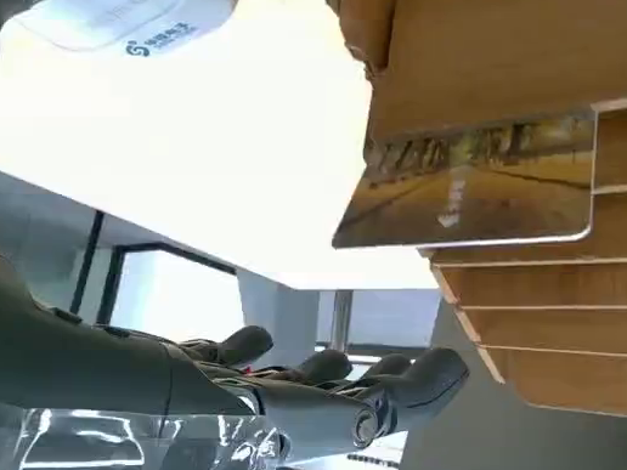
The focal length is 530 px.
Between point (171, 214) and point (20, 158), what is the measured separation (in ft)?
0.447

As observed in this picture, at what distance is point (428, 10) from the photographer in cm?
14.4

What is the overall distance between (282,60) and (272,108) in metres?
0.045

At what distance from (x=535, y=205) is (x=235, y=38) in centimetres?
15.5

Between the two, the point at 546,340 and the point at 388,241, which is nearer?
the point at 388,241

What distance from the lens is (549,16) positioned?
4.81 inches

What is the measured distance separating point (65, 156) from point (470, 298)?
300 millimetres

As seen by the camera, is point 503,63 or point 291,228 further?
point 291,228

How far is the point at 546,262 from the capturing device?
153 millimetres

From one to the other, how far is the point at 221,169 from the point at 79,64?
129 mm

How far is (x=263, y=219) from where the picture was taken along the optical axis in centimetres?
47.4

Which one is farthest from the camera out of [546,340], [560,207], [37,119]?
[37,119]

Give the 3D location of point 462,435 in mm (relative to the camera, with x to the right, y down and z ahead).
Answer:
(91, 123, 317)

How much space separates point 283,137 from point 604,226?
193mm

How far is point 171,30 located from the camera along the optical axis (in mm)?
192

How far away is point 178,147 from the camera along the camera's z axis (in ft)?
1.090

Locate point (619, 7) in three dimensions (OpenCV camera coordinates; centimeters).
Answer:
(6.8, -5.0, 11.3)

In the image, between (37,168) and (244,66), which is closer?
(244,66)

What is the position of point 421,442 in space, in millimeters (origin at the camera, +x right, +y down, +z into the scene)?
(69, 132, 330)

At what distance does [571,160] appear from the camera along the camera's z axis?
0.340 feet

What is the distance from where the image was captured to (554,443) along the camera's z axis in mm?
285

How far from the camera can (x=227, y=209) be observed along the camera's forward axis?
1.483ft

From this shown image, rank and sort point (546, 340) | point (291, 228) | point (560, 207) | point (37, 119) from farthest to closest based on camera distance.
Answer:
point (291, 228) > point (37, 119) > point (546, 340) > point (560, 207)
